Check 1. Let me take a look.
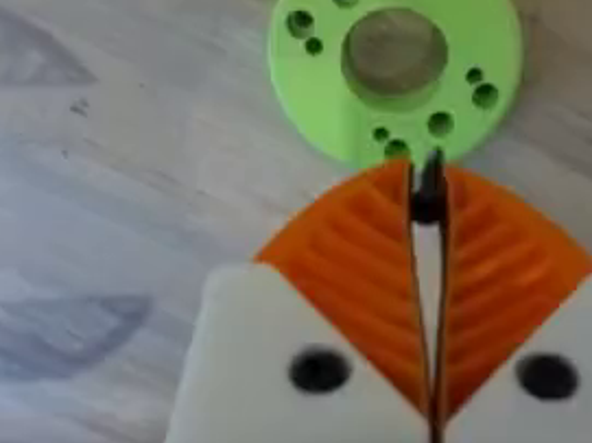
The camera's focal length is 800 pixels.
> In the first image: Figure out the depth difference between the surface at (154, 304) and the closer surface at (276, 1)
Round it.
0.08m
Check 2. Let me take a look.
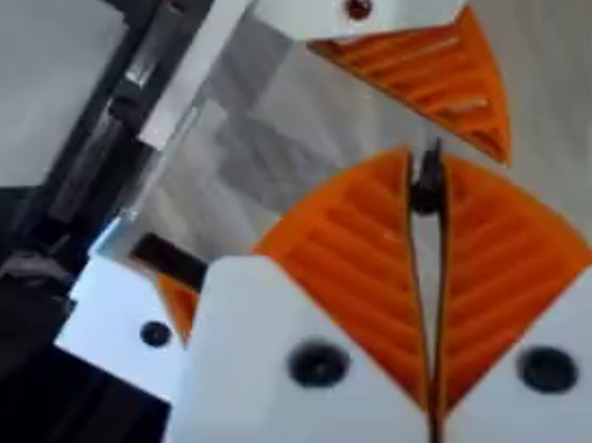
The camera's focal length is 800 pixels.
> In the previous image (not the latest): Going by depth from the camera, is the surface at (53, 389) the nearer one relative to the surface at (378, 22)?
No
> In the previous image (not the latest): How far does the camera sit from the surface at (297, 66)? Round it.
0.28m
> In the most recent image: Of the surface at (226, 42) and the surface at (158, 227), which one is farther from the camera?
The surface at (158, 227)
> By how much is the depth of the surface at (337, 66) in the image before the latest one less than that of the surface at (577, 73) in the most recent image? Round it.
0.12m
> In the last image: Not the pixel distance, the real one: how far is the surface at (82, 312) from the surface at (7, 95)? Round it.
0.09m
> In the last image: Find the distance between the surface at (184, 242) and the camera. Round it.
0.49m
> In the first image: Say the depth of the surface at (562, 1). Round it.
0.27m
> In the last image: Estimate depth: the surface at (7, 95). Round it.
0.22m
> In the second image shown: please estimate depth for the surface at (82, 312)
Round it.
0.29m
